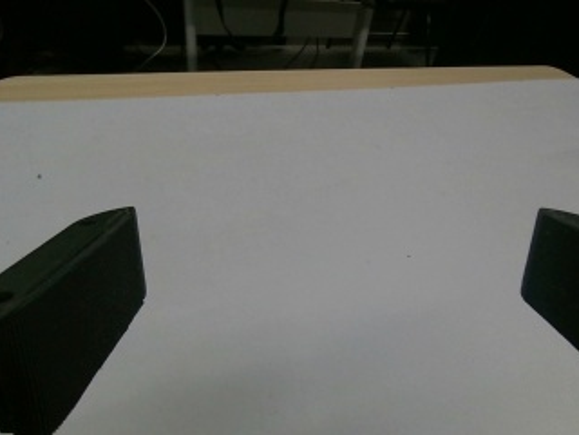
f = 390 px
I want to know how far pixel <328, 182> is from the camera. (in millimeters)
About 301mm
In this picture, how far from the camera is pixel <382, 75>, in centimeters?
About 51.6cm
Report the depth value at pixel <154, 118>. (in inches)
About 13.3in
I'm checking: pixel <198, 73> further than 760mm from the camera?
No
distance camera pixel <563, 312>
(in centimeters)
About 8.4cm
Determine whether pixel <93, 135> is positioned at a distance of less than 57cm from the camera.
Yes
